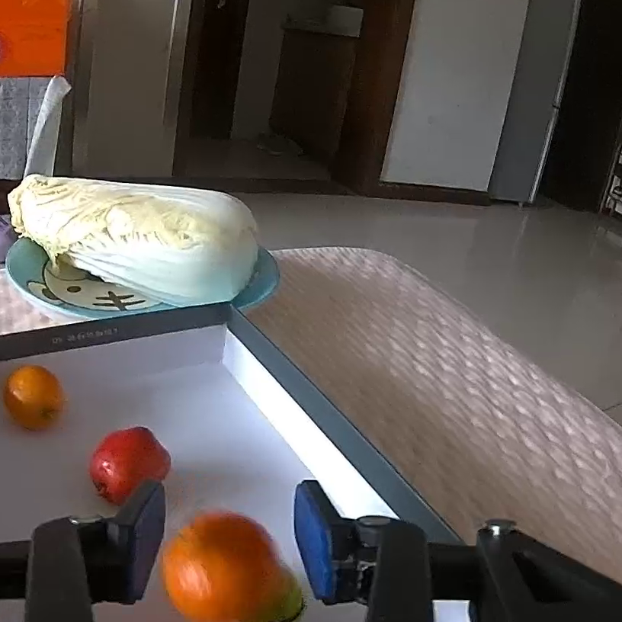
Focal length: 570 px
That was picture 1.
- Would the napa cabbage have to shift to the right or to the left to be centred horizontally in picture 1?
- right
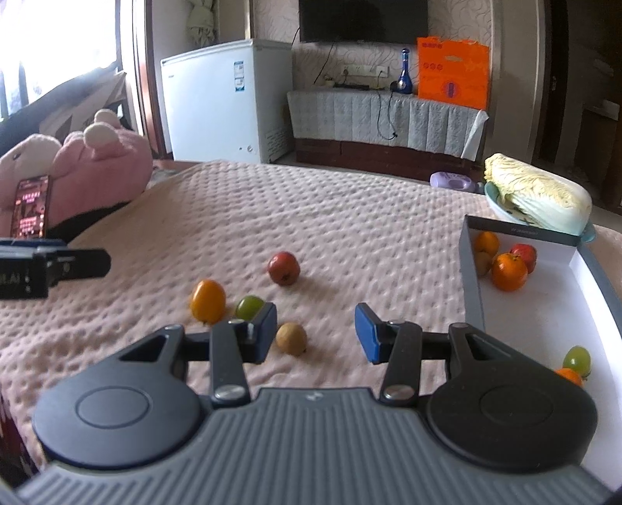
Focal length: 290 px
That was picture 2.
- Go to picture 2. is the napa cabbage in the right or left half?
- right
